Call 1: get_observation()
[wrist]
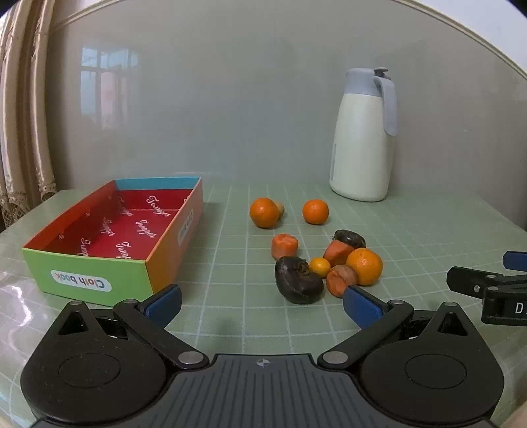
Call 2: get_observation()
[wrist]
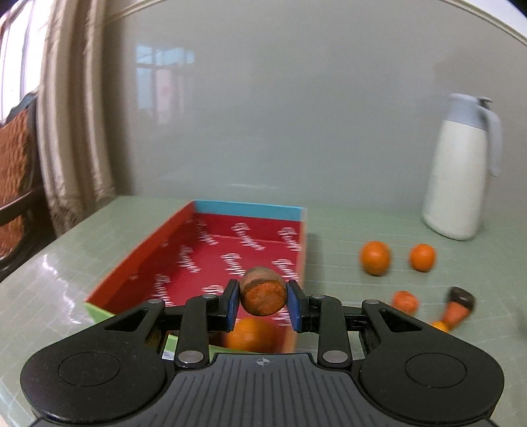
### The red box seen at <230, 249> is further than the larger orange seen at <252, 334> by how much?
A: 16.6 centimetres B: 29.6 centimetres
A

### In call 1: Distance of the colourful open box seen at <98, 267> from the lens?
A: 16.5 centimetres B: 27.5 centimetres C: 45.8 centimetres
A

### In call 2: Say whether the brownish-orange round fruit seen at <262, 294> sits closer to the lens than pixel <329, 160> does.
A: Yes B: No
A

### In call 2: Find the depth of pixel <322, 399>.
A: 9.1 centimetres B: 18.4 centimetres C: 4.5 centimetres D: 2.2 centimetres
C

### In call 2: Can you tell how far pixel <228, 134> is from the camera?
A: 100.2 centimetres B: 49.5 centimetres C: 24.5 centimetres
B

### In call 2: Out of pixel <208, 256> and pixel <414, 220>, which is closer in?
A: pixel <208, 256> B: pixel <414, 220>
A

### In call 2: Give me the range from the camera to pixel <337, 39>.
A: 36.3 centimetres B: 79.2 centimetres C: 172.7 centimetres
A

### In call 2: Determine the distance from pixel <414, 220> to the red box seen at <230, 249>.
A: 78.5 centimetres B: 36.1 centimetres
B

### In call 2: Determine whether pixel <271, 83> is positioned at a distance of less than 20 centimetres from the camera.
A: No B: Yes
A

